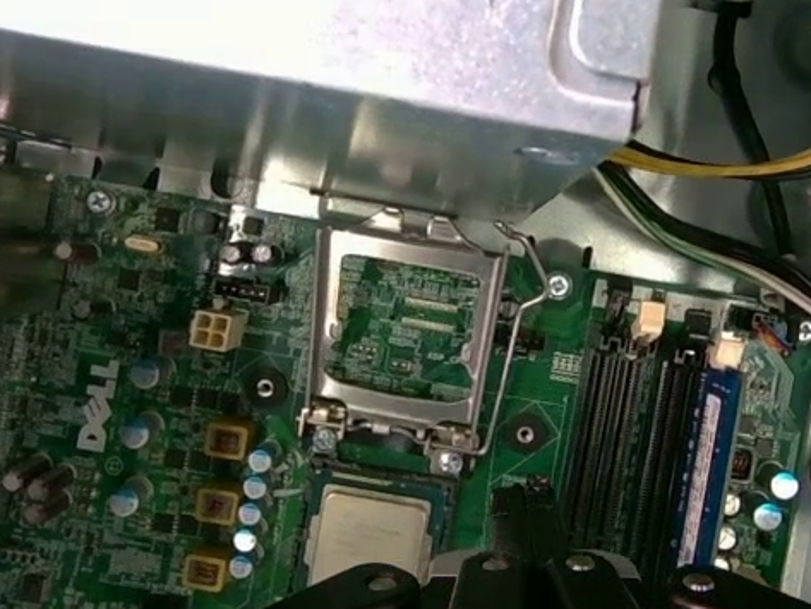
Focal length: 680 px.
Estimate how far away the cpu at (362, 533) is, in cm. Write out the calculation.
Physical size ≈ 3.3 cm
Endpoints: (309, 533), (427, 533)
Size in pixels = 427 − 309 = 118 px
Depth = focal length × physical size / size in pixels = 680 × 3.3 / 118 = 19.0 cm
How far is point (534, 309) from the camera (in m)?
0.195
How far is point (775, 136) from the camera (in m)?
0.208
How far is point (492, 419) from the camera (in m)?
0.192
